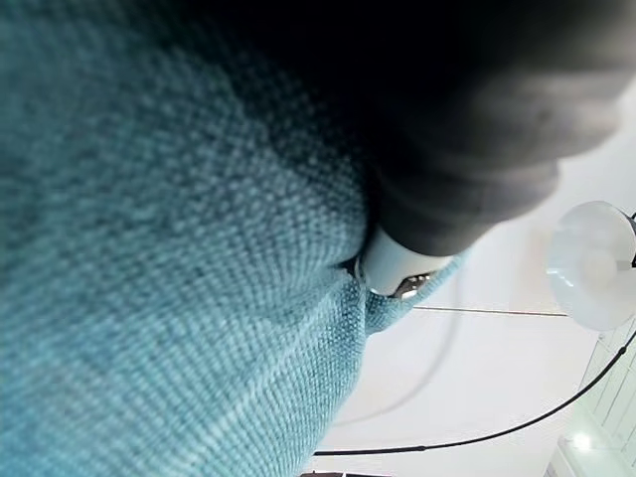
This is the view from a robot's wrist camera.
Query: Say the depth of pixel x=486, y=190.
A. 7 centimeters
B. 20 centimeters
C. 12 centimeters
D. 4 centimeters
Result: A
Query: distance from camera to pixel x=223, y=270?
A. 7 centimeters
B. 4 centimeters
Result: A
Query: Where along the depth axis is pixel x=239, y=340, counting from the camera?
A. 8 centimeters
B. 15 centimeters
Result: A
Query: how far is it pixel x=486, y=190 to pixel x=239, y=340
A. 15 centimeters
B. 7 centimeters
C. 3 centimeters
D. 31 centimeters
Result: B
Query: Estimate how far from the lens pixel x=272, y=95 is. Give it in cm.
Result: 6 centimeters
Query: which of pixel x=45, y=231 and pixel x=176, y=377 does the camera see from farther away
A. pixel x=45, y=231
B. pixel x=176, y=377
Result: B
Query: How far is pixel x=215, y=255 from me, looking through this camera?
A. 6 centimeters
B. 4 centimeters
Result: A
